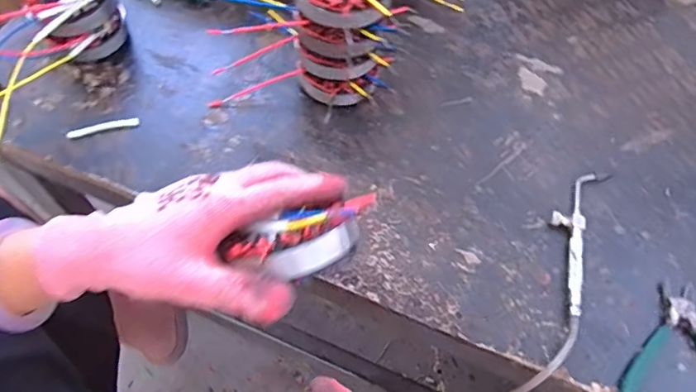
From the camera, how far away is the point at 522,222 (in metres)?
0.501

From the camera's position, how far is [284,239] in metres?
0.284

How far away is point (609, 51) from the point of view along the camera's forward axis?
0.633 m

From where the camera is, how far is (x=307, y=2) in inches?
17.59

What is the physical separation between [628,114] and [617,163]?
75 mm

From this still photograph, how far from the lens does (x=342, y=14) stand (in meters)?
0.444

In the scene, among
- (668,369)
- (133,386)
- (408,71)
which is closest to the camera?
(668,369)

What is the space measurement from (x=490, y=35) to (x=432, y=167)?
21.7 centimetres

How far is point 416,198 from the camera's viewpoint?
19.92 inches

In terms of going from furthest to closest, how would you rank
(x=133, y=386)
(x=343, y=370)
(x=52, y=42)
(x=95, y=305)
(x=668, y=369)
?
(x=133, y=386) → (x=343, y=370) → (x=95, y=305) → (x=52, y=42) → (x=668, y=369)

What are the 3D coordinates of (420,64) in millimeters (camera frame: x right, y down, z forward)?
(84, -154, 593)

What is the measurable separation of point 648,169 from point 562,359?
246 millimetres

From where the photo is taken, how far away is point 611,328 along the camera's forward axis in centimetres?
45.2

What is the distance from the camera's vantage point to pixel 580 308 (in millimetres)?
452

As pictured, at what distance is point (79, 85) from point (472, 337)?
46.9 centimetres

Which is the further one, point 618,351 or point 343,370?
point 343,370

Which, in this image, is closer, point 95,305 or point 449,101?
point 449,101

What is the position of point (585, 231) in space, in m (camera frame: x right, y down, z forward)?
(0.234, 0.035, 0.501)

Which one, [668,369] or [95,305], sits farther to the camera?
[95,305]

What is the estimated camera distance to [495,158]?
1.764 feet

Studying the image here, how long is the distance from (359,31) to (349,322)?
661 mm

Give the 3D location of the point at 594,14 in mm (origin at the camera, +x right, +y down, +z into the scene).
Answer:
(323, -238, 665)

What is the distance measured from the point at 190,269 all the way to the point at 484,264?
0.955 feet
